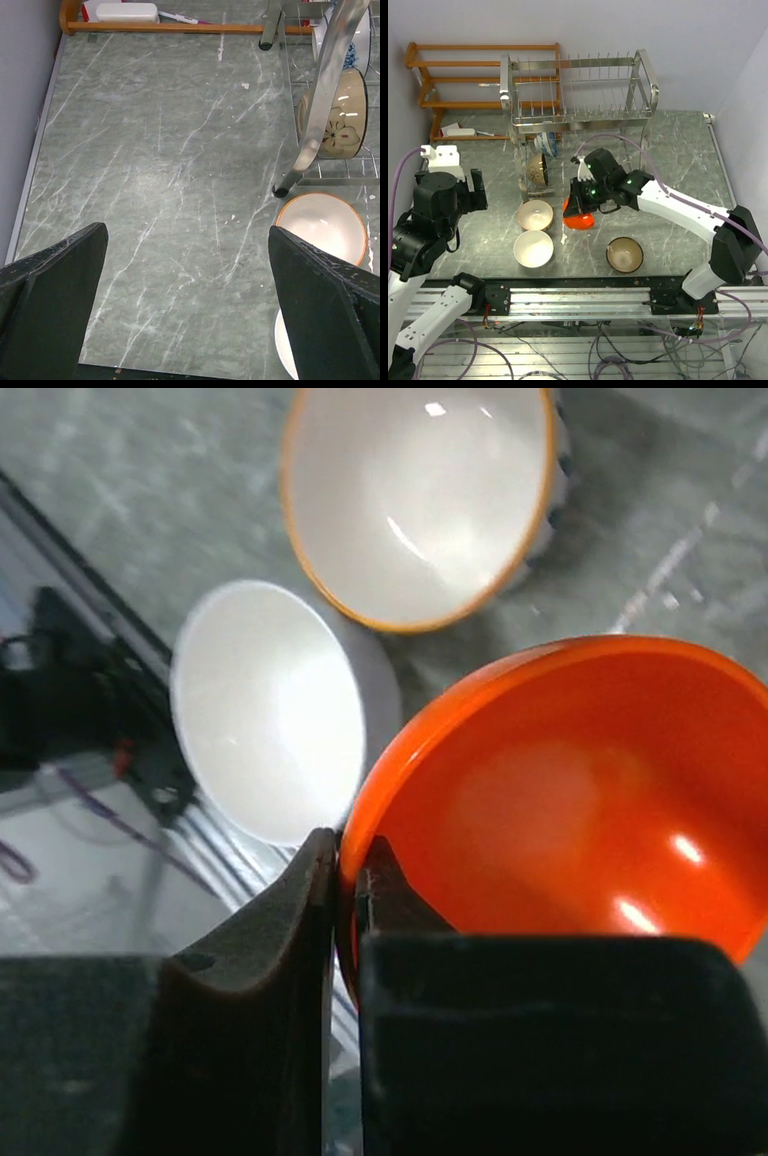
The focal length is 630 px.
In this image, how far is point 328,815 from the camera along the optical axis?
280mm

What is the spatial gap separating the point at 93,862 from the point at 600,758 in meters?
0.49

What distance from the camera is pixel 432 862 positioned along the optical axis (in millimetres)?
168

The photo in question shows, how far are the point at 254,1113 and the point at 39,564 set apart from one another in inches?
20.44

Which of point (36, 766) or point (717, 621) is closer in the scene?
point (717, 621)

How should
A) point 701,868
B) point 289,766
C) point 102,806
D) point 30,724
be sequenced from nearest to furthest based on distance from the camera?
point 701,868, point 289,766, point 30,724, point 102,806

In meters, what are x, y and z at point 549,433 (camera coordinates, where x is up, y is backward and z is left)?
(0.103, -0.189, -0.050)

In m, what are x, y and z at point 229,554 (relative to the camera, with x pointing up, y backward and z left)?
(0.123, -0.350, 0.087)

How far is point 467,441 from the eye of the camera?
9.70 inches

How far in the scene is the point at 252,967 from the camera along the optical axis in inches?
2.82

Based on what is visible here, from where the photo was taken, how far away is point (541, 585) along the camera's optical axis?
0.26 m

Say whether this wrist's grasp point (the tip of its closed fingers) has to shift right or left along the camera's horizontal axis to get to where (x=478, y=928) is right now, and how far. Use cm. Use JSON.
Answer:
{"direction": "right", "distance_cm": 3.0}

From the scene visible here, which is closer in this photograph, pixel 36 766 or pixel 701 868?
pixel 701 868

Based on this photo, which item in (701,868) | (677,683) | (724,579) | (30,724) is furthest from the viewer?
(30,724)

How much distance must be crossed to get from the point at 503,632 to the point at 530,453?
0.07 meters

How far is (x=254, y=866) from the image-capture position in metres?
0.41

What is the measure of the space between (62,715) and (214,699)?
152 mm

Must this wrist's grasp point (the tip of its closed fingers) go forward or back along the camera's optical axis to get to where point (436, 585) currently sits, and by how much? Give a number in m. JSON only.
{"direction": "forward", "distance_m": 0.107}

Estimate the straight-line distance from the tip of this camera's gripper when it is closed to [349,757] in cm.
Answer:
14.8

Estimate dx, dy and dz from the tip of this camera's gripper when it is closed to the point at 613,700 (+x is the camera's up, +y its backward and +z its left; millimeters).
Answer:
(33, -1, -59)

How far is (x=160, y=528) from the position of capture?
0.38m

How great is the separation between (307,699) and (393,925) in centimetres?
23.1

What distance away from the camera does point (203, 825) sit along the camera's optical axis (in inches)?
16.75

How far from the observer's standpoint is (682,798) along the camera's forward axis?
0.544 ft

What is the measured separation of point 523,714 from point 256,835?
17.7cm

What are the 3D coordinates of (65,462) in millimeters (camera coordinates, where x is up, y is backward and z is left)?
(209, -417, 216)

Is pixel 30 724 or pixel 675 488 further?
pixel 30 724
